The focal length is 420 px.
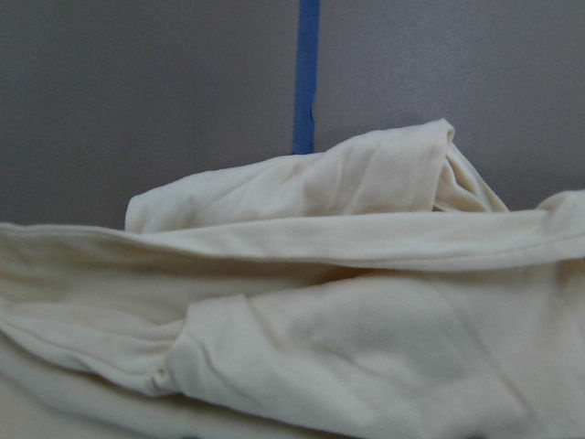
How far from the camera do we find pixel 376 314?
0.154 meters

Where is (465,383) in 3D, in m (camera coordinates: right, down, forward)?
(0.062, 0.060, 0.153)

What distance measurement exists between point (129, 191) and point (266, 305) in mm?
82

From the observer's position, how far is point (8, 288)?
0.503 feet

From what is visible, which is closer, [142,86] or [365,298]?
[365,298]

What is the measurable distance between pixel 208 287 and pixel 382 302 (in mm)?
66

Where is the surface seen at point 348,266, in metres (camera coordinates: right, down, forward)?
(0.022, 0.019, 0.165)

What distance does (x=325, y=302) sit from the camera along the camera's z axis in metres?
0.157

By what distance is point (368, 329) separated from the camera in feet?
0.506

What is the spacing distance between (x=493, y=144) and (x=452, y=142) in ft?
0.060

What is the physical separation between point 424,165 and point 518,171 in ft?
0.183

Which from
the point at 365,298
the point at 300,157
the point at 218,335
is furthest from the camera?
the point at 300,157

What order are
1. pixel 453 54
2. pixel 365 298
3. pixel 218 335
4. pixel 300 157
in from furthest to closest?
pixel 453 54
pixel 300 157
pixel 365 298
pixel 218 335

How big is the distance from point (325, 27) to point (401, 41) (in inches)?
1.48

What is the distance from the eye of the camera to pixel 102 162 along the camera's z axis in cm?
18.9

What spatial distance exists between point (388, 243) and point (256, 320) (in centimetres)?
5.6

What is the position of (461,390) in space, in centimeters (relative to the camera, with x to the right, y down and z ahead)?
(6.1, 6.2, 15.3)

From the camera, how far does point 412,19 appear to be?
0.208 m

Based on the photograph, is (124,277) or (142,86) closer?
(124,277)

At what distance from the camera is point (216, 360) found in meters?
0.131

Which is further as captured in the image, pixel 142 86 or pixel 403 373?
pixel 142 86

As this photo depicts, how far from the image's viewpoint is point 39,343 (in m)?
0.137

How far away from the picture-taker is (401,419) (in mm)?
149
